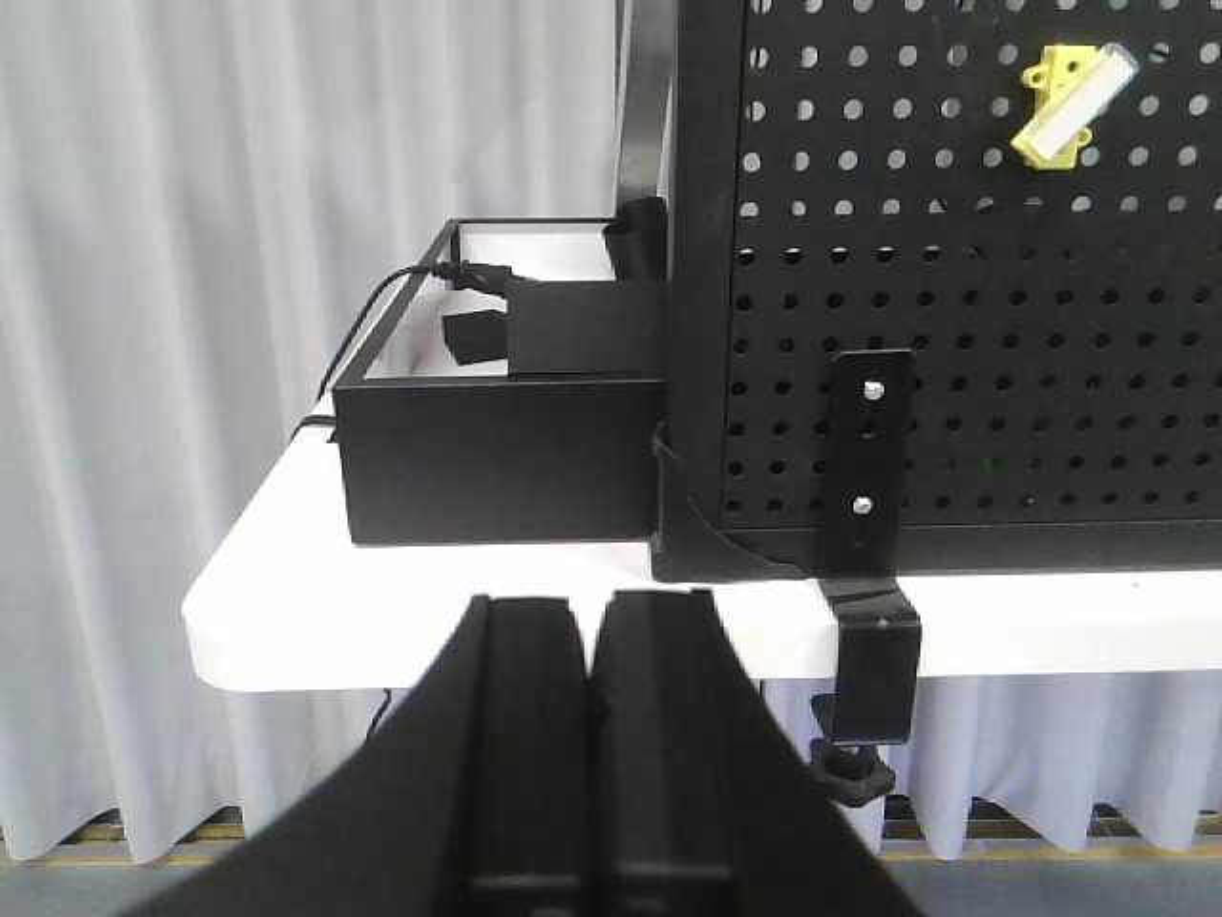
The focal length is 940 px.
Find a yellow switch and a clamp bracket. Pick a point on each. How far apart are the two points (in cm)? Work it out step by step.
Yellow switch: at (1070, 100), depth ≈ 29.0 cm
Clamp bracket: at (869, 480), depth ≈ 34.9 cm
Offset in the image plane ≈ 12.8 cm
Depth offset = 34.9 − 29.0 = 5.9 cm
Distance = √(offset in the image plane² + depth offset²) = √(12.8² + 5.9²) = 14.1 cm
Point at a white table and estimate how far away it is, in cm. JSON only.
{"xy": [422, 595], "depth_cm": 36.6}
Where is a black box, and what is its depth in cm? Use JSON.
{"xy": [501, 430], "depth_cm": 37.7}
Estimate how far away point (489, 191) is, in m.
1.045
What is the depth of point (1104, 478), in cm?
35.5
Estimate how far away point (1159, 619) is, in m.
0.350
